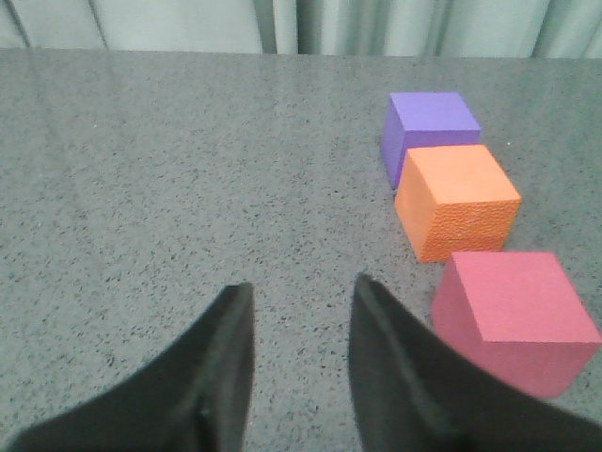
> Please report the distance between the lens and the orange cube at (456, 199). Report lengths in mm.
300 mm
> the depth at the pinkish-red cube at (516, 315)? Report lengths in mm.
234 mm
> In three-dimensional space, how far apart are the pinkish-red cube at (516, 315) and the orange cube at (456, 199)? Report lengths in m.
0.089 m
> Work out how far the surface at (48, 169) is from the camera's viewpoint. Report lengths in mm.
404 mm
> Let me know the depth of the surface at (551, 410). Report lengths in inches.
2.6 in
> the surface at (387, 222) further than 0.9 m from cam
No
